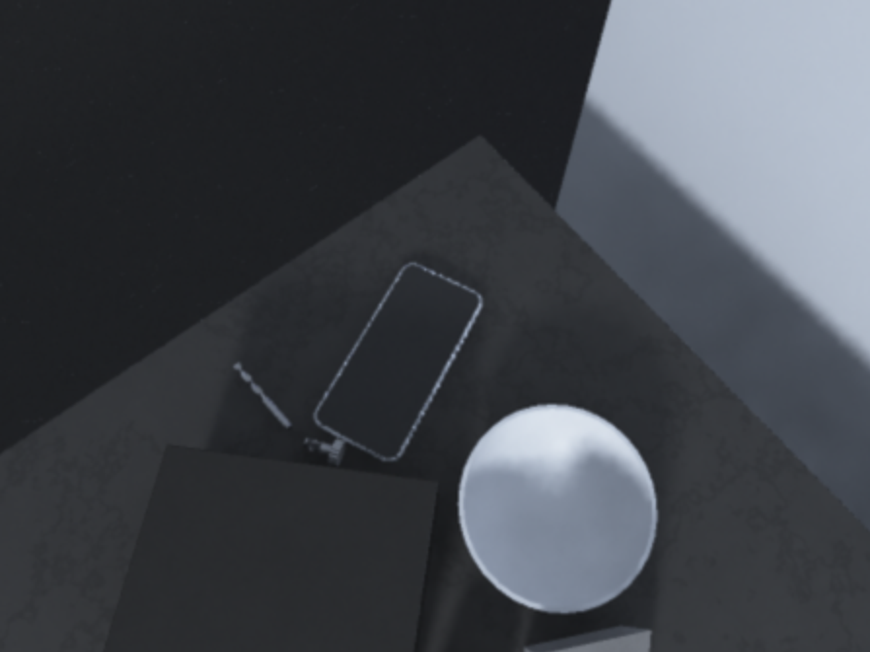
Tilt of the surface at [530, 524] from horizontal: 0°
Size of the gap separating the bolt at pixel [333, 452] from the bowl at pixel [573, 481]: 9.5 cm
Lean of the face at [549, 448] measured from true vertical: 53°
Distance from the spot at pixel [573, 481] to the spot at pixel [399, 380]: 15.2 cm
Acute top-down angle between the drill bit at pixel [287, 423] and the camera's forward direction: 40°
